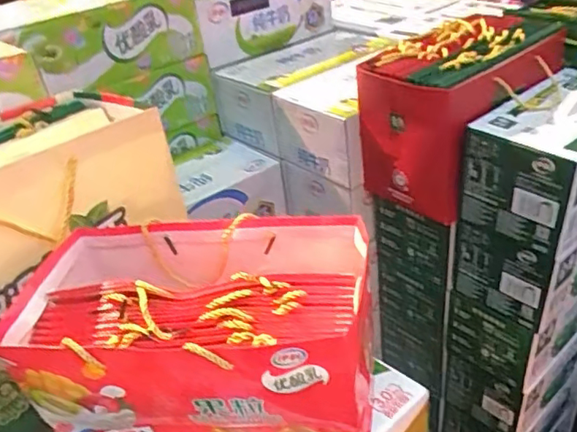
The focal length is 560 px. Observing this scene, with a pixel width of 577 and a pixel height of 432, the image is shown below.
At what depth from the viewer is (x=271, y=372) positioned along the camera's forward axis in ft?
1.471

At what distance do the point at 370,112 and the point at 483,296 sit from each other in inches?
13.54

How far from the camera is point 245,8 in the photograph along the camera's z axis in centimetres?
131.3

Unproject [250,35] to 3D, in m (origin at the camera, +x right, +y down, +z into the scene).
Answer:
(-0.075, -0.383, 1.251)

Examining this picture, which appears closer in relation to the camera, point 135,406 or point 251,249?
point 135,406

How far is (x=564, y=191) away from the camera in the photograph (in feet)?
2.267

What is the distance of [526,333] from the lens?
83.5cm

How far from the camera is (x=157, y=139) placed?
28.27 inches

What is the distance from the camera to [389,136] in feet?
2.773

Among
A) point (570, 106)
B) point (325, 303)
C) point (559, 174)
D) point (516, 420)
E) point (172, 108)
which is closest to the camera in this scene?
point (325, 303)

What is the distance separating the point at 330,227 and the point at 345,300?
11.0 centimetres

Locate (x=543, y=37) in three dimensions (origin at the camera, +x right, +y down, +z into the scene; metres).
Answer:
(0.441, -0.308, 0.953)

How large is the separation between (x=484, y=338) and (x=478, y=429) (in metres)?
0.242

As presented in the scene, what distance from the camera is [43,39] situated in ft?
3.163

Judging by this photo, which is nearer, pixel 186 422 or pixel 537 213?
pixel 186 422

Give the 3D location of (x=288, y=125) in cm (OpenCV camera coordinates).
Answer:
(0.4, -15.6, 100.0)

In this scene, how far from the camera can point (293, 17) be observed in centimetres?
120.3

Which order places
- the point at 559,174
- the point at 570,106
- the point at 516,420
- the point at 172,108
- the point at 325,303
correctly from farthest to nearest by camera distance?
the point at 172,108 > the point at 516,420 > the point at 570,106 > the point at 559,174 > the point at 325,303

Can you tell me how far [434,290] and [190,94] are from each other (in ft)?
1.983

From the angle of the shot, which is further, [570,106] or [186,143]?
[186,143]

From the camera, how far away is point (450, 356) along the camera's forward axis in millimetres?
1004

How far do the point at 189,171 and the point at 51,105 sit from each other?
0.327 m

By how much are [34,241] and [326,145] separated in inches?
18.98
